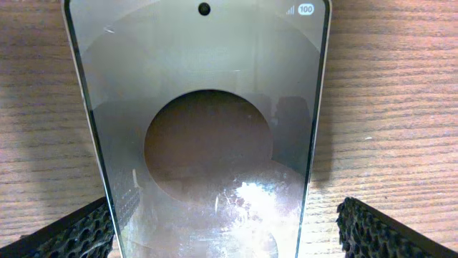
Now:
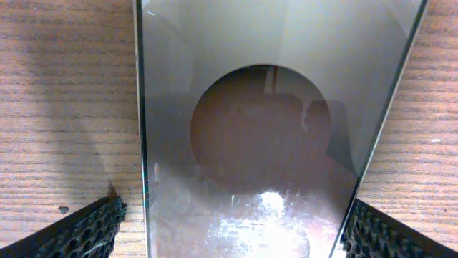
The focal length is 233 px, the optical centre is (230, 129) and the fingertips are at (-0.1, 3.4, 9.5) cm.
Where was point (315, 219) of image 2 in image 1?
[276, 219]
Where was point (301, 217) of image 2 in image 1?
[263, 218]
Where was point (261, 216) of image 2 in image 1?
[226, 223]
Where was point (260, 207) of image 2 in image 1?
[224, 215]
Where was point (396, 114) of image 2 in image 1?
[332, 118]
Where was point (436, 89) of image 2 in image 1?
[362, 94]
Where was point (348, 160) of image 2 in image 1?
[293, 163]
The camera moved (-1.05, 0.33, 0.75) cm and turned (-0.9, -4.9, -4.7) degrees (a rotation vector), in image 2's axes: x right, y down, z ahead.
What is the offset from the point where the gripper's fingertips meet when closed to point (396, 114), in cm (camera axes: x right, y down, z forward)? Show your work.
Match in image 1: (332, 118)
Lens distortion: small
With the camera's turn undone = (332, 118) rotated by (0.9, 4.9, 4.7) degrees = (358, 123)
Parallax in x = 358 - 396 = -38 px
Pixels from centre = 358 - 230 = 128 px
Depth = (focal length × move right - pixels from centre × move ahead) / parallax = (233 × (-1.05) - 128 × 0.75) / (-38) = (-244.65 - 96) / (-38) = -340.65 / (-38) = 9.0 cm
Right of the camera = (x - centre x) × depth / focal length = (396 - 230) × 9.0 / 233 = 6.4 cm
Down from the camera = (y - centre y) × depth / focal length = (114 - 129) × 9.0 / 233 = -0.6 cm
Offset = (right, down, depth) - fingertips = (6.4, -0.6, 9.0) - (-0.1, 3.4, 9.5) = (6.5, -4.0, -0.5) cm
Between the fingers? no
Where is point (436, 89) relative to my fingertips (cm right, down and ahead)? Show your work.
Match in image 1: (362, 94)
Lens distortion: small
With the camera's turn undone = (362, 94) rotated by (0.9, 4.9, 4.7) degrees = (393, 101)
Parallax in x = 393 - 436 = -43 px
Pixels from centre = 393 - 230 = 163 px
Depth = (focal length × move right - pixels from centre × move ahead) / parallax = (233 × (-1.05) - 163 × 0.75) / (-43) = (-244.65 - 122.25) / (-43) = -366.9 / (-43) = 8.5 cm
Right of the camera ≈ 7.7 cm
Down from the camera ≈ -1.5 cm
Offset = (right, down, depth) - fingertips = (7.7, -1.5, 8.5) - (-0.1, 3.4, 9.5) = (7.8, -4.9, -1.0) cm
Between the fingers? no
